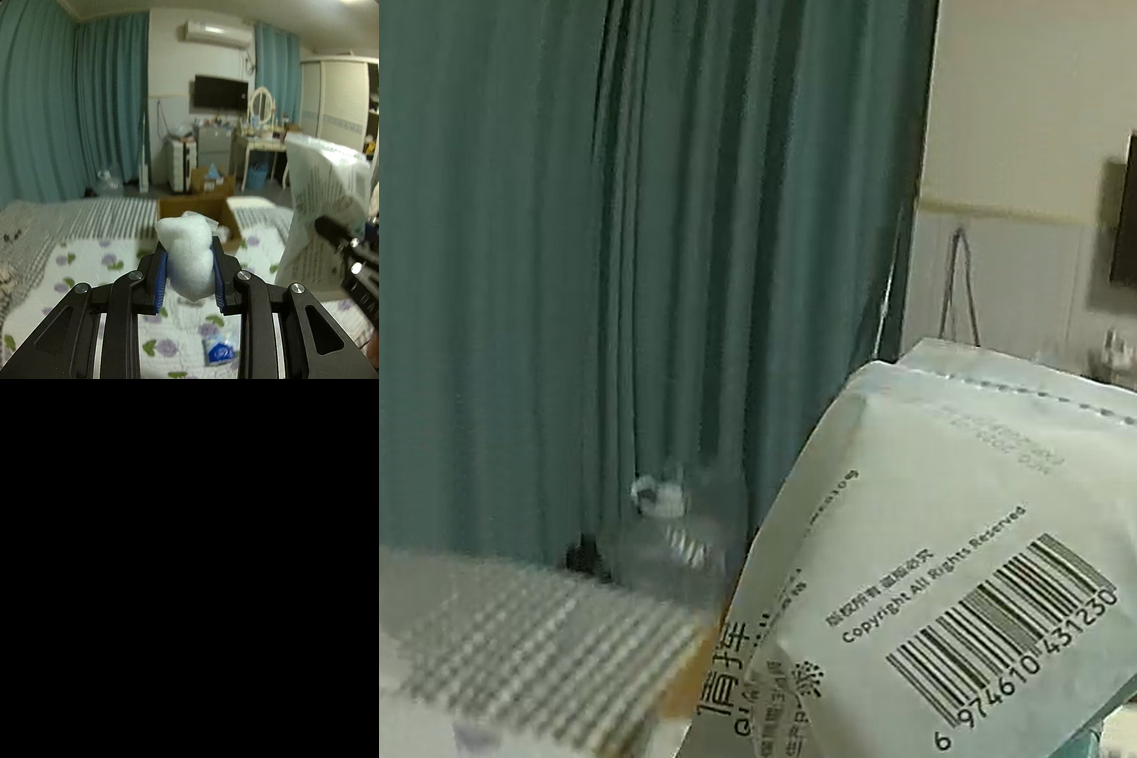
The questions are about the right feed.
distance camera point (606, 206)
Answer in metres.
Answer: 2.441
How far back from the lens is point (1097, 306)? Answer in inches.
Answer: 83.6
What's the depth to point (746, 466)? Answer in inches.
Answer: 98.6
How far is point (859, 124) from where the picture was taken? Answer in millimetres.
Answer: 2286
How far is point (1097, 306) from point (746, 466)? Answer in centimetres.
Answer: 114.7
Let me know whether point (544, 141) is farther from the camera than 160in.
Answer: no
